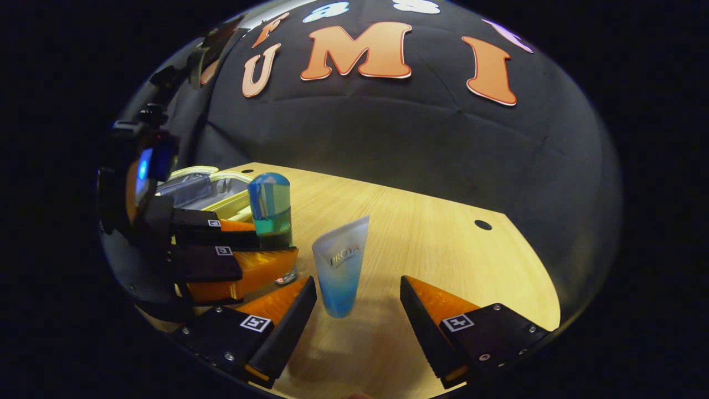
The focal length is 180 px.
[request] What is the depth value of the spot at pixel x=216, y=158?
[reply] Roughly 0.756 metres.
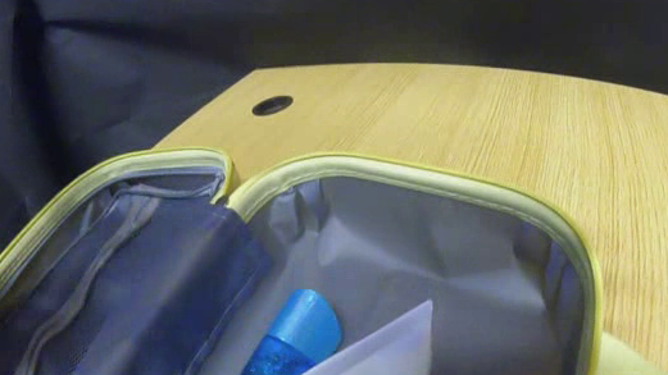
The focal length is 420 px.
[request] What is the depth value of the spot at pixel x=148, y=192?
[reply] Roughly 0.354 metres.
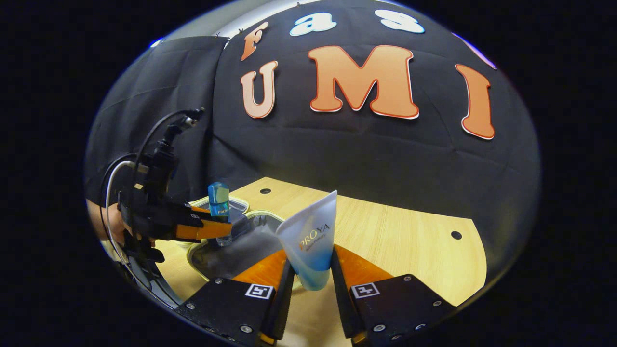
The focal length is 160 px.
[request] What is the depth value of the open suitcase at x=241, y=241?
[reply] Roughly 0.374 metres.
